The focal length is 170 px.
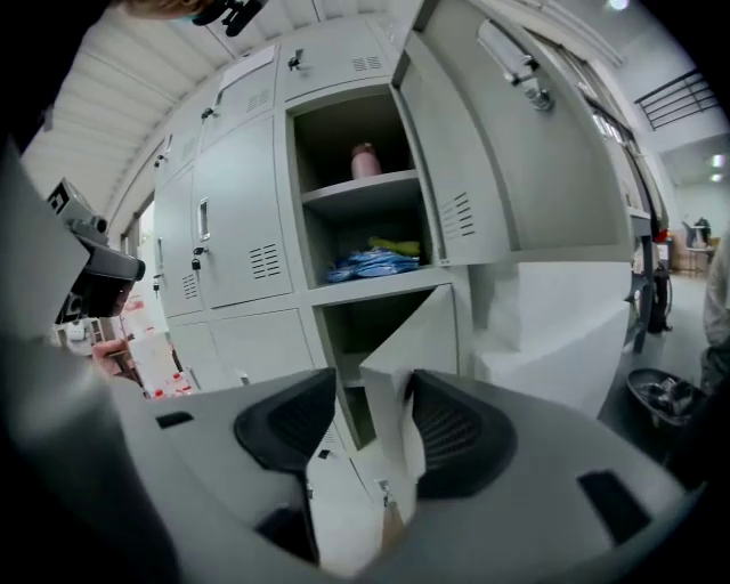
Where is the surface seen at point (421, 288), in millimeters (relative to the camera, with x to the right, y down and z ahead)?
(96, 0, 299)

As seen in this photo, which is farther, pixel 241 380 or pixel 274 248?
pixel 241 380

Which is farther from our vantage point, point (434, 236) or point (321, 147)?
point (321, 147)

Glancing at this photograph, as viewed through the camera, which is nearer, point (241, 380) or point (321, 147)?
point (241, 380)

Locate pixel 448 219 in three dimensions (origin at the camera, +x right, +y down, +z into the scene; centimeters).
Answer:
(13.1, -11.1, 25.4)

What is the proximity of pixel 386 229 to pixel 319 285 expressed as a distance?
16.62 inches

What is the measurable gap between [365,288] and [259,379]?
356mm

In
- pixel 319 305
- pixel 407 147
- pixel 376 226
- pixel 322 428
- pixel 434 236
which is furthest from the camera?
pixel 376 226

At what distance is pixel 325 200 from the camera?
1.225ft

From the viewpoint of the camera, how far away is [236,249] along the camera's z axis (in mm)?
319

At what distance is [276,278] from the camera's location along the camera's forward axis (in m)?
0.320

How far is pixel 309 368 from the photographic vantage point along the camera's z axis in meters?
0.339

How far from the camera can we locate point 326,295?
0.315 metres

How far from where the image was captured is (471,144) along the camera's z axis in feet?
0.496

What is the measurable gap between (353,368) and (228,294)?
0.352 meters

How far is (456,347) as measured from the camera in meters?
0.301

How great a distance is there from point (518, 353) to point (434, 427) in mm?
287

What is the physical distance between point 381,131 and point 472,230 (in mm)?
472

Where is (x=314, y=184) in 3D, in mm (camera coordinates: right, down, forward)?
(-167, -323, 477)

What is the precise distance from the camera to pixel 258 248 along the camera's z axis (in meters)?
0.315

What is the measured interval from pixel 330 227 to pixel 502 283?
0.556 m

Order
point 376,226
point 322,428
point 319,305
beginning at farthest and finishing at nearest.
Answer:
point 376,226
point 319,305
point 322,428

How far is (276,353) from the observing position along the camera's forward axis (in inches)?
13.50
